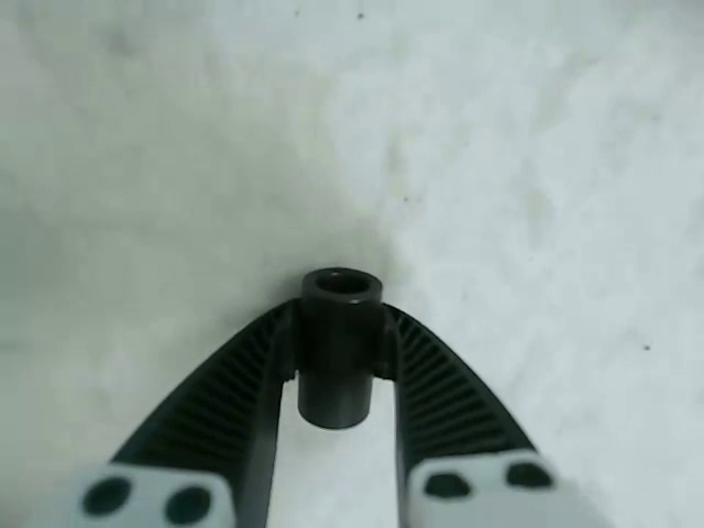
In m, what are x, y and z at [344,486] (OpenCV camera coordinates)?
(-0.006, 0.075, 0.169)

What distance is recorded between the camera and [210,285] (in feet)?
0.470

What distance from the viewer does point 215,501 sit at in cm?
7.6

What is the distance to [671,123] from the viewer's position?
0.140 metres

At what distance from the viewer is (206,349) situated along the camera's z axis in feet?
0.489

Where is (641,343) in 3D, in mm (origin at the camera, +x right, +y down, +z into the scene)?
(89, 25, 160)

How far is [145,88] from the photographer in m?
0.127

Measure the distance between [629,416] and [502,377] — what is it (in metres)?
0.050

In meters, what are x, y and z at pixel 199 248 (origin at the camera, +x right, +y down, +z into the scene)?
(-0.046, -0.005, 0.140)

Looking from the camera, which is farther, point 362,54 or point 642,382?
point 642,382

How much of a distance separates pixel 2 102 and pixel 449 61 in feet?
0.376

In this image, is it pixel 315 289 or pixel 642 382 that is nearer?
pixel 315 289

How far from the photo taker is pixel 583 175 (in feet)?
0.467

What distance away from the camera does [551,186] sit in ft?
0.468

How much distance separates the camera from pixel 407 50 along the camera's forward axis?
12.9 centimetres

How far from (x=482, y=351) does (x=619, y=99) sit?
0.082m

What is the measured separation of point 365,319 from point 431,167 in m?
0.047

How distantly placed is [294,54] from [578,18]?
7.5 cm

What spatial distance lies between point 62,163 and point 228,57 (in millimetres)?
52

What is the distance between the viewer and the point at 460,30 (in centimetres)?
12.9
